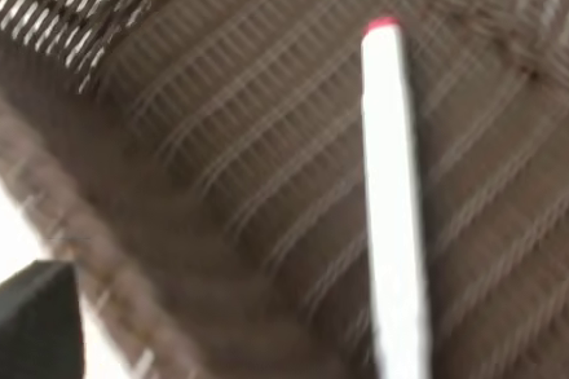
* **the marker fingertip range (inches):** 6.2
